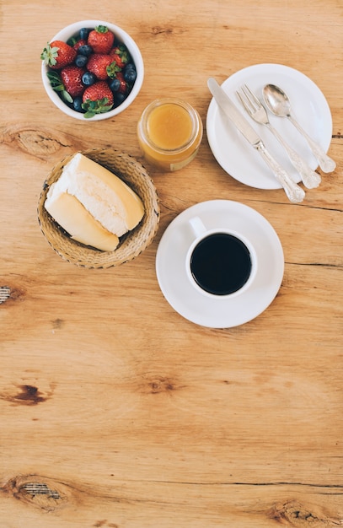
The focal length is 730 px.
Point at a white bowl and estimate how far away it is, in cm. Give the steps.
Location: (120, 37)
Opposite edges: (66, 113), (123, 29)
Apparent size = sqrt((123 - 66)**2 + (113 - 29)**2) = 102 px
Physical size ~ 11.9 cm
Depth = focal length * physical size / apparent size = 730 * 11.9 / 102 = 85.2 cm
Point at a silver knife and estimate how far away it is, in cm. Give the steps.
Location: (255, 141)
Opposite edges: (208, 79), (301, 201)
Apparent size = sqrt((301 - 208)**2 + (201 - 79)**2) = 153 px
Physical size ~ 18.4 cm
Depth = focal length * physical size / apparent size = 730 * 18.4 / 153 = 87.8 cm
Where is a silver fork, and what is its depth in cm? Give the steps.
Location: (264, 120)
Opposite edges: (239, 88), (317, 186)
Apparent size = sqrt((317 - 239)**2 + (186 - 88)**2) = 125 px
Physical size ~ 15.2 cm
Depth = focal length * physical size / apparent size = 730 * 15.2 / 125 = 88.8 cm
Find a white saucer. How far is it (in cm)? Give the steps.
Location: (200, 301)
Opposite edges: (166, 298), (274, 230)
Apparent size = sqrt((274 - 166)**2 + (298 - 230)**2) = 128 px
Physical size ~ 15.4 cm
Depth = focal length * physical size / apparent size = 730 * 15.4 / 128 = 87.8 cm
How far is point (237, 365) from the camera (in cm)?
90.7
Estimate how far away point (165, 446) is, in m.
0.91
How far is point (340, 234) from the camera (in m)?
0.91
